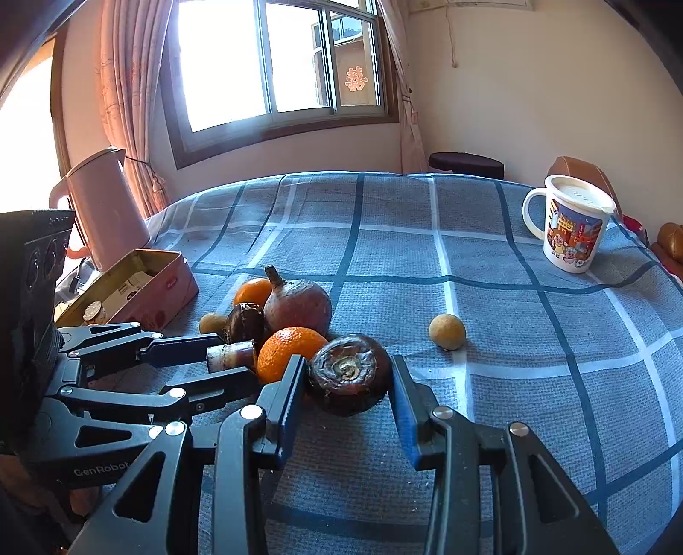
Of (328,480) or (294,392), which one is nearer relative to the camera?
(294,392)

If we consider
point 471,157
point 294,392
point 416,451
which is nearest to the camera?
point 416,451

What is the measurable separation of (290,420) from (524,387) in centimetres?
15.3

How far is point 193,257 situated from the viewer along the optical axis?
1.088ft

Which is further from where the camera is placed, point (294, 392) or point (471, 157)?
point (471, 157)

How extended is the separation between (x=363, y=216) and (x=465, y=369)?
244 millimetres

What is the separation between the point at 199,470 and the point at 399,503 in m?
0.096

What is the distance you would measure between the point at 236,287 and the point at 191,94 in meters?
1.285

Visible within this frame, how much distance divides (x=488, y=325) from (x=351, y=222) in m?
0.216

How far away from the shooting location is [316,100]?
1399 mm

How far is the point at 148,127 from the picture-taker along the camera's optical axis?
65.5 centimetres

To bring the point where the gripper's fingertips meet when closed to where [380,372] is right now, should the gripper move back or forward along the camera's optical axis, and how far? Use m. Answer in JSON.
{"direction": "back", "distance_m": 0.028}

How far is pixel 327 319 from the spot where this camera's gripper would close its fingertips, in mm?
55

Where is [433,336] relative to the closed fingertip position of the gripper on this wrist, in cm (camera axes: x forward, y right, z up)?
(4.7, 6.1, 0.7)

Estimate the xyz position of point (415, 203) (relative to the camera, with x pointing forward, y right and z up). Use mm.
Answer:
(329, 95, 122)

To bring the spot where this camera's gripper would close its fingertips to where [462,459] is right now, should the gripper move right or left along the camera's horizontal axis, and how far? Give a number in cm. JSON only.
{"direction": "right", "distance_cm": 3.0}

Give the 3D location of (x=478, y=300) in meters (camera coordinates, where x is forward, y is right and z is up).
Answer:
(0.211, 0.119, -0.005)

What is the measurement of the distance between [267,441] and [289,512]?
0.240ft

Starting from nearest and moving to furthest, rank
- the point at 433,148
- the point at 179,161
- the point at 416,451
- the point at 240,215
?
the point at 416,451, the point at 240,215, the point at 179,161, the point at 433,148

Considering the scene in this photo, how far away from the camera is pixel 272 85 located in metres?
1.078

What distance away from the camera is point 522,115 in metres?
1.364

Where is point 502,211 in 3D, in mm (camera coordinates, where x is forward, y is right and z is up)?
(299, 216, 113)

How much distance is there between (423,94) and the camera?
1814 mm

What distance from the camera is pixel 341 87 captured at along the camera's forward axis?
1487 mm

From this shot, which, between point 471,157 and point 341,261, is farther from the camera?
point 471,157

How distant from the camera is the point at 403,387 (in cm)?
9.2

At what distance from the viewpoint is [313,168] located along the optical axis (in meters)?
1.510
